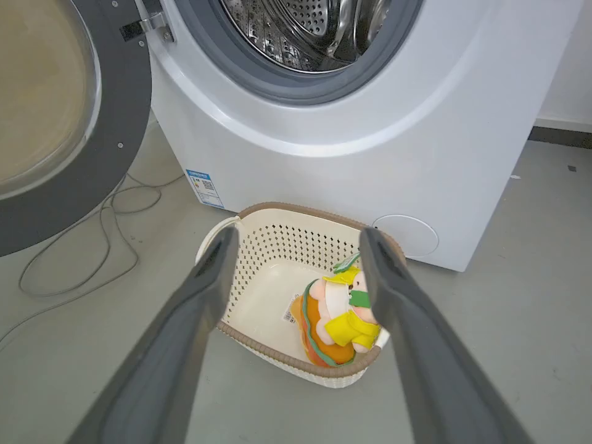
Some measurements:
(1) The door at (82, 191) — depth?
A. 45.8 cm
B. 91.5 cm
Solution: A
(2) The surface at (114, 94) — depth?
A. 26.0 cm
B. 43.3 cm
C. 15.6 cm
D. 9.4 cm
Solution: B
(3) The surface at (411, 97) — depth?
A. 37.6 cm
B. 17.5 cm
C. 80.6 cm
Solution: A
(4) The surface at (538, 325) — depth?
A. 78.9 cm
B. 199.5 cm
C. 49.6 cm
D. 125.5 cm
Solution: C
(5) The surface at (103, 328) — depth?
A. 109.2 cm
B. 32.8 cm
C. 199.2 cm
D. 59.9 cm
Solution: D
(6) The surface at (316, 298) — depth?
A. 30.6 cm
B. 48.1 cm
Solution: B
